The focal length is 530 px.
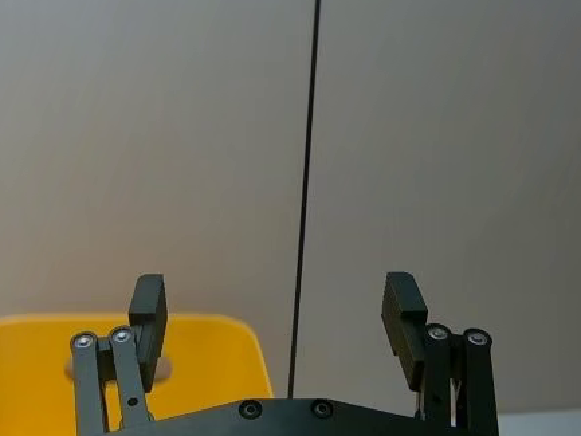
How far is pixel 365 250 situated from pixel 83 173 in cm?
22.0

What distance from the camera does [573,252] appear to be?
18.03 inches

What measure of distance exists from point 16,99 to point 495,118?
343mm

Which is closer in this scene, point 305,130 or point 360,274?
point 305,130

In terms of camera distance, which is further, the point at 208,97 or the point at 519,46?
the point at 519,46

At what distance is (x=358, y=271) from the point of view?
0.427 m

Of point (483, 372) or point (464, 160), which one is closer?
point (483, 372)

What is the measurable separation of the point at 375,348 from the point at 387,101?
206 millimetres

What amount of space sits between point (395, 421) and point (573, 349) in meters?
0.443

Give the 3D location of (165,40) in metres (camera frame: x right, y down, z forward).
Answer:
(-0.083, -0.118, 0.339)

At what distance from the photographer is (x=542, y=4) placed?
380 mm

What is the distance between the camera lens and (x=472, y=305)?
45.8 centimetres

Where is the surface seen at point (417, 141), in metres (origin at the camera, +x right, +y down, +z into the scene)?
(0.094, -0.057, 0.398)

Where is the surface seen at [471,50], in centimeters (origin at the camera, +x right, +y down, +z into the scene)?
(12.9, -12.1, 38.2)

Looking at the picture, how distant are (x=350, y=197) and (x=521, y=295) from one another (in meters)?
0.178

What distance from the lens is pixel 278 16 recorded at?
34.9 centimetres

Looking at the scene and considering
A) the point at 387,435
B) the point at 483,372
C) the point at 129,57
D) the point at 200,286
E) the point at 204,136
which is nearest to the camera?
the point at 387,435

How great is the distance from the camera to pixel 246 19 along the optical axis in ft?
1.132

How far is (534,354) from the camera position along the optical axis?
48.8cm

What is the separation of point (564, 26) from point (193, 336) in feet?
1.158

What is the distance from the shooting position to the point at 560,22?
387 mm

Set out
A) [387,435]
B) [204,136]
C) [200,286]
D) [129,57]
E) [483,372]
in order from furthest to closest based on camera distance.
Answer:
[200,286] → [204,136] → [129,57] → [483,372] → [387,435]

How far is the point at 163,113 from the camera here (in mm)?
355
